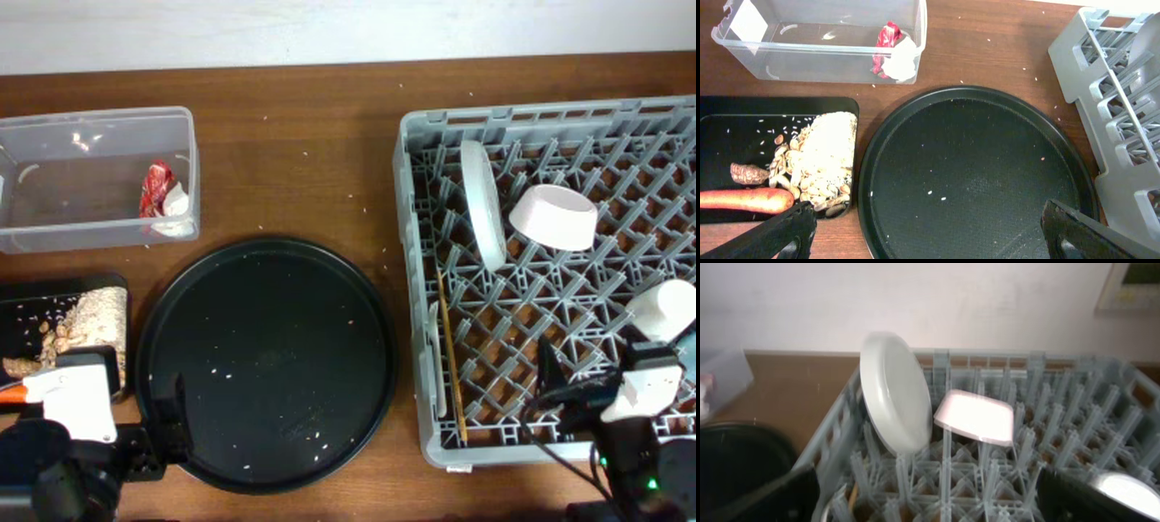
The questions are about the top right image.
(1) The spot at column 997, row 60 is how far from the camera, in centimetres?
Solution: 49.9
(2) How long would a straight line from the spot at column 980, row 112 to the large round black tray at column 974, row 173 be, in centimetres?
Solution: 11.6
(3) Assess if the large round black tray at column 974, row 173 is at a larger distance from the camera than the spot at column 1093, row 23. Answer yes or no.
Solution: No
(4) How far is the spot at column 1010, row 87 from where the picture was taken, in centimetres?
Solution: 46.7
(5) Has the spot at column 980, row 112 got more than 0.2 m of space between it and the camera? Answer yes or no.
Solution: Yes
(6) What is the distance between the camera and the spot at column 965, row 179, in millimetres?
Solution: 367
